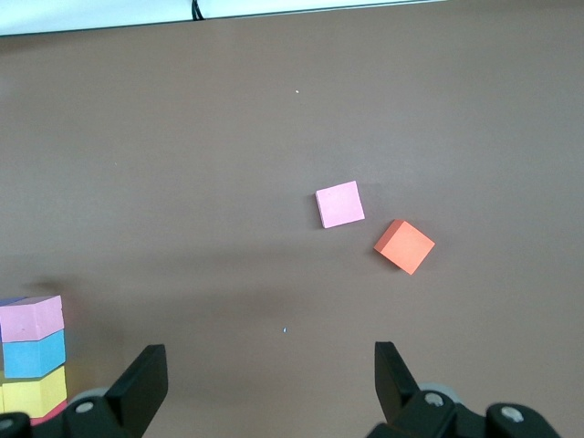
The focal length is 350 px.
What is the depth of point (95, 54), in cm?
61.1
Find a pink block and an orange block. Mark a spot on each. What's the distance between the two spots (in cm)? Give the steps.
Pink block: pixel (31, 318), depth ~ 56.8 cm
Orange block: pixel (402, 244), depth ~ 54.0 cm
Gap in the image plane ~ 60.6 cm
Depth gap = 56.8 - 54.0 = 2.8 cm
Straight-line distance = sqrt(gap in the image plane**2 + depth gap**2) = sqrt(60.6**2 + 2.8**2) = 60.7 cm
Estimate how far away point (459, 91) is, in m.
0.585
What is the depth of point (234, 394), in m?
0.620
